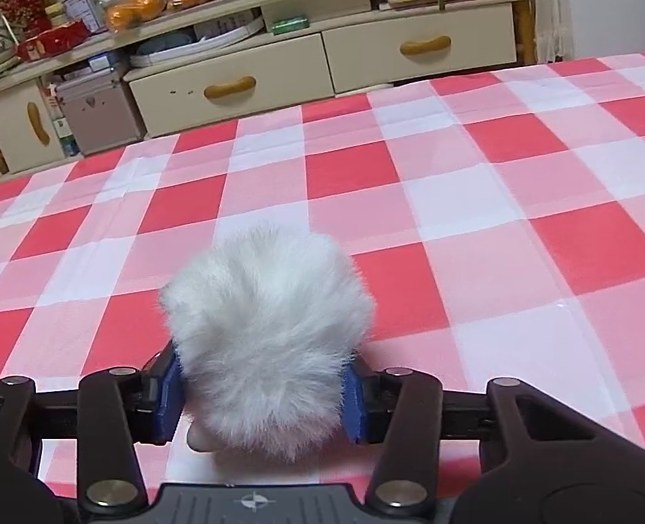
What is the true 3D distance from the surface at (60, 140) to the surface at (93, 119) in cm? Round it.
approx. 15 centimetres
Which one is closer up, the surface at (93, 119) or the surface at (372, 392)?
the surface at (372, 392)
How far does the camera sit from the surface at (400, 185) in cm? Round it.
approx. 26 centimetres
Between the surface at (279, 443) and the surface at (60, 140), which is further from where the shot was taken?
the surface at (60, 140)
